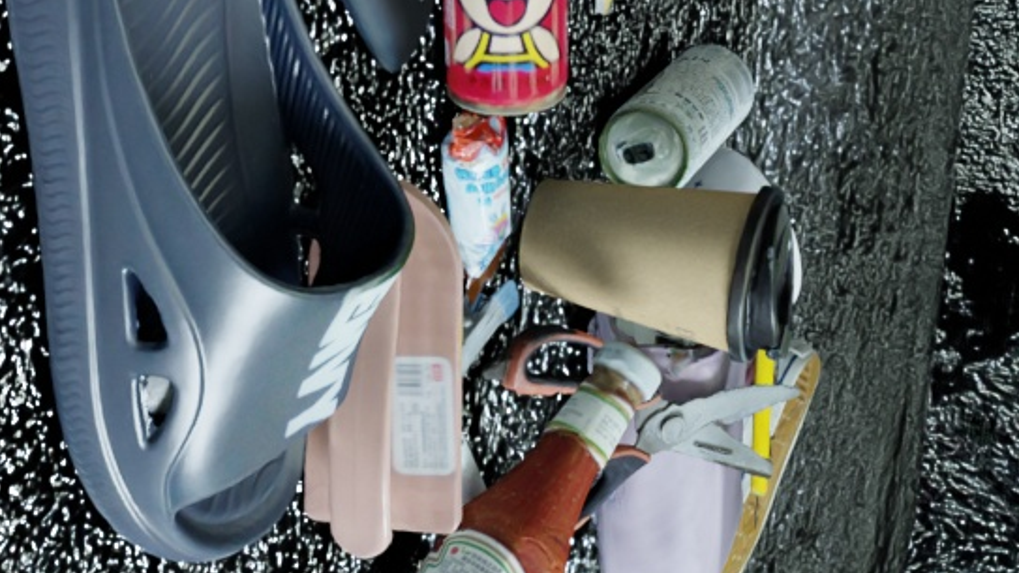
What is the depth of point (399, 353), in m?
0.637
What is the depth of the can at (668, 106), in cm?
104.4
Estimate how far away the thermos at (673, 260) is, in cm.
90.0
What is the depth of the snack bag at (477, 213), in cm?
78.6
